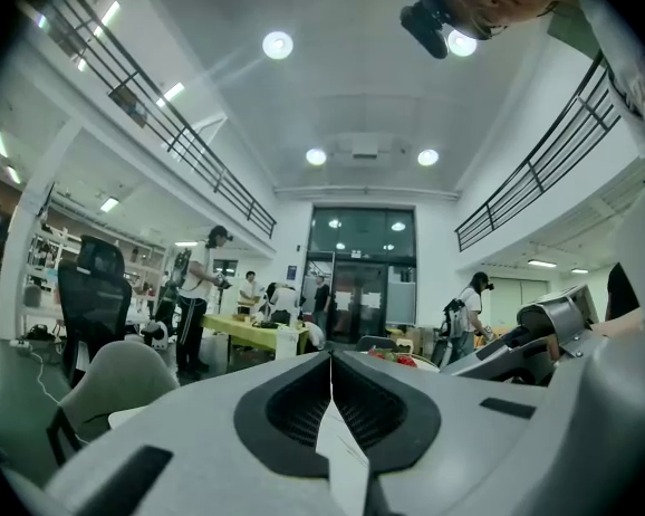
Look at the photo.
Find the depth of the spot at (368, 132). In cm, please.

396.0cm.

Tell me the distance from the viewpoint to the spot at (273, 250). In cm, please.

569.3cm.

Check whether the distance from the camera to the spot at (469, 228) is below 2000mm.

Nope.

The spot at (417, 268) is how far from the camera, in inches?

193.8in.

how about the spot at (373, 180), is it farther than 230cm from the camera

Yep.

